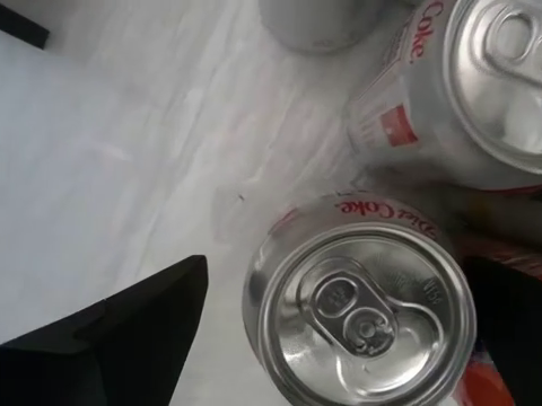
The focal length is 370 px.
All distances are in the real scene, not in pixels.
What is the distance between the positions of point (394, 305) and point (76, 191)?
0.607ft

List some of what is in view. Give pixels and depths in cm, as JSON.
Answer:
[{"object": "upright Diet Coke can", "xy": [361, 314], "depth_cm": 8.3}]

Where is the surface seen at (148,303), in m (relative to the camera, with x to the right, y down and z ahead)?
(-0.025, 0.020, 0.075)

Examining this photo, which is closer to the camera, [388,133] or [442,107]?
[442,107]

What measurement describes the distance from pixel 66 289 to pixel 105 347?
0.17 m

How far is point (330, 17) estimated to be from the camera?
191mm

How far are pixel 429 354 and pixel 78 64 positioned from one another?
0.698 feet

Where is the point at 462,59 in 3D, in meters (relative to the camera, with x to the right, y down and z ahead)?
(0.044, -0.033, 0.080)

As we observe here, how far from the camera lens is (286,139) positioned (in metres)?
0.20

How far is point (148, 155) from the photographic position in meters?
0.20

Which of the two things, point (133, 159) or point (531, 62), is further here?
point (133, 159)

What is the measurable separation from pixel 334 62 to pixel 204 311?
15.4 centimetres

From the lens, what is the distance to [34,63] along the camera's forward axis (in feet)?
0.66

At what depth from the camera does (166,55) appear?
0.20 metres

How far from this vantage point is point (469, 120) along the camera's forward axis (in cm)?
8.1

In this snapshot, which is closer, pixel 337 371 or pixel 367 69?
pixel 337 371

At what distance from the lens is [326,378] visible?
85mm

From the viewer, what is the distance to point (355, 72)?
0.637 ft
